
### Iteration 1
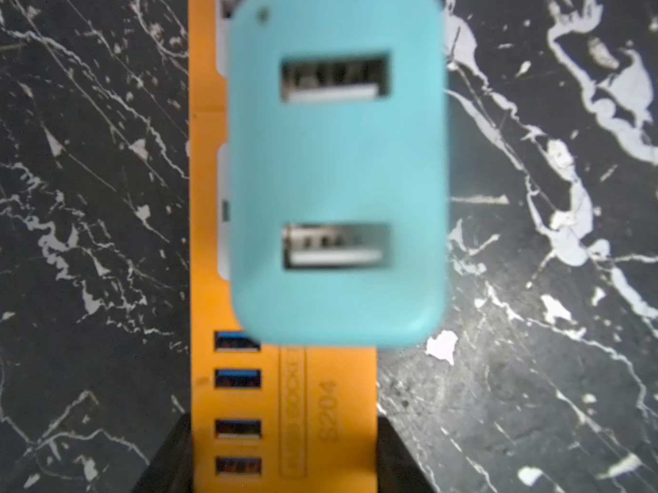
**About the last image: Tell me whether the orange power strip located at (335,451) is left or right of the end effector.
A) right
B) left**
A)


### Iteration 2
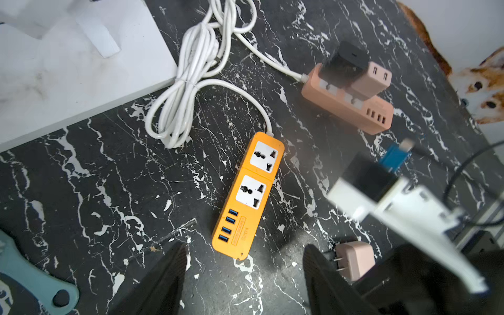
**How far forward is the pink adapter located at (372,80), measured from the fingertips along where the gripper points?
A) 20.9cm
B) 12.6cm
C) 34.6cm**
A)

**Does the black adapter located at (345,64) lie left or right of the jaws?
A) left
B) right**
B)

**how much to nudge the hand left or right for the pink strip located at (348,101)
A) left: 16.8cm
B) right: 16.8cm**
B)


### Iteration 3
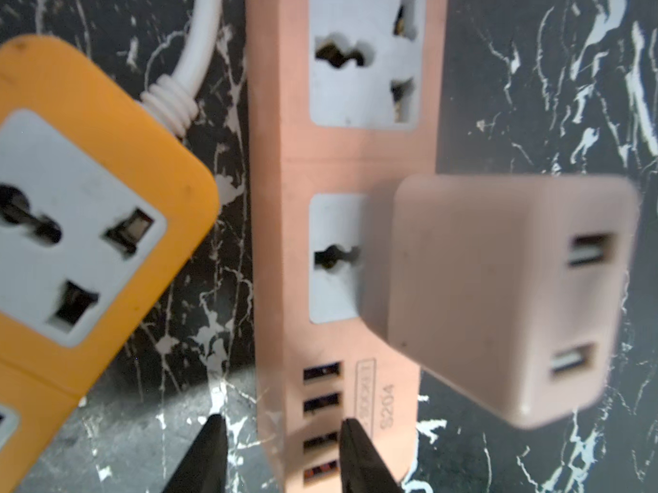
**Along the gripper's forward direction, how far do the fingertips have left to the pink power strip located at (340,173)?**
1.9cm

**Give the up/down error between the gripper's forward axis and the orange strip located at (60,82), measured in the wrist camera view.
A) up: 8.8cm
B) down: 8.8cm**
A)

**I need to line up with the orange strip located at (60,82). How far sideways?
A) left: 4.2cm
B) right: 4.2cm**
A)

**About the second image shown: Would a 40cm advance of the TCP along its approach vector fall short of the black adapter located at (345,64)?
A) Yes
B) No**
B)

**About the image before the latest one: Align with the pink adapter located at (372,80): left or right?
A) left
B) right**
B)

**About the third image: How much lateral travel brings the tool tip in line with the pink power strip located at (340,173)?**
Right: 1.3cm

